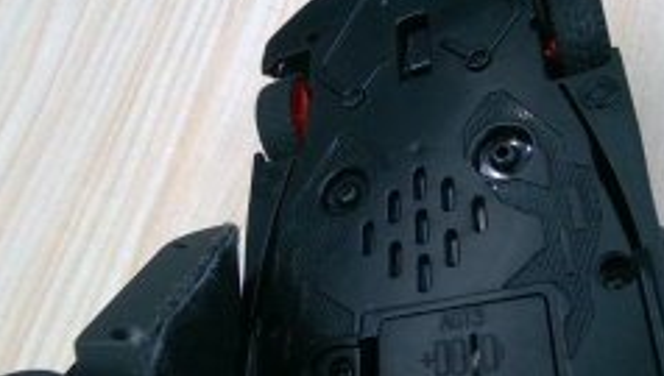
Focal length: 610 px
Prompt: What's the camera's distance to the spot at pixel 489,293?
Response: About 7 cm.

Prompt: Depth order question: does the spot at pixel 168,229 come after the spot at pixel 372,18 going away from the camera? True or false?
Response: True.

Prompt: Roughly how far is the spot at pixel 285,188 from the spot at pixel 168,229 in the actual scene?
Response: About 7 cm.

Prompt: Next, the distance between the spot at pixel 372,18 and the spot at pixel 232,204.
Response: About 7 cm.

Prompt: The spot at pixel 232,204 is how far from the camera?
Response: About 15 cm.

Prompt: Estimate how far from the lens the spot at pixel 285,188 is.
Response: About 10 cm.

